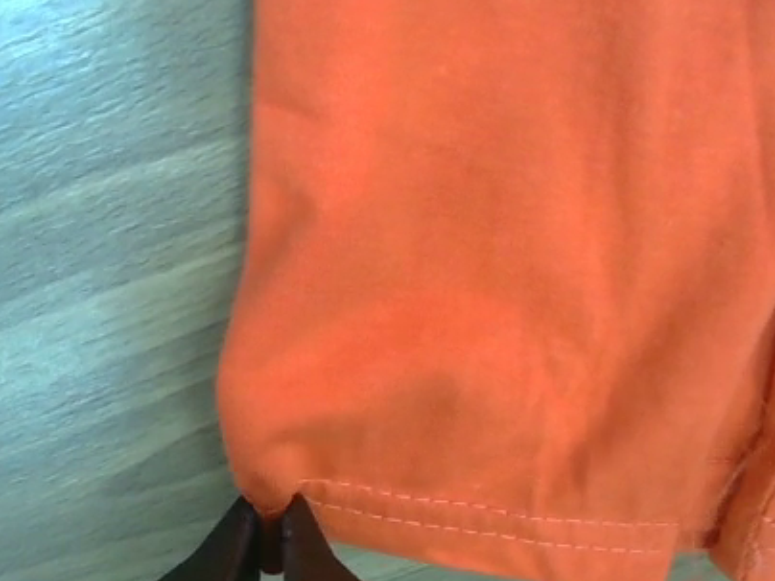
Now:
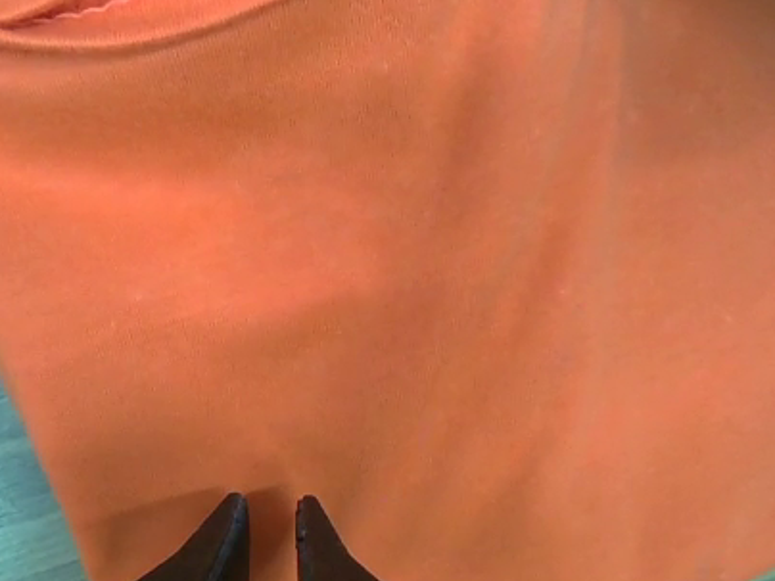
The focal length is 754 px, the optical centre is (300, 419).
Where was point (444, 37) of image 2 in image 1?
out of view
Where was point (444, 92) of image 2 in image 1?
out of view
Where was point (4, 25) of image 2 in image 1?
out of view
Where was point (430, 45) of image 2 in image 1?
out of view
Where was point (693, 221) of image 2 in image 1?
out of view
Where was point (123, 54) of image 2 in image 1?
out of view
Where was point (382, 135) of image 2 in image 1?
out of view
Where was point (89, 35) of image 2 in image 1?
out of view
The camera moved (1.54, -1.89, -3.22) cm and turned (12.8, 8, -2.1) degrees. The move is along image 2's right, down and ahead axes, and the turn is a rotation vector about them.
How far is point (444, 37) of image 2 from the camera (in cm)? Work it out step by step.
Same point in image 1: out of view, so can't triangulate
Estimated depth ≈ 13.9 cm
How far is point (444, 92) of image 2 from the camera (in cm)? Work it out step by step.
Same point in image 1: out of view, so can't triangulate
Estimated depth ≈ 14.3 cm
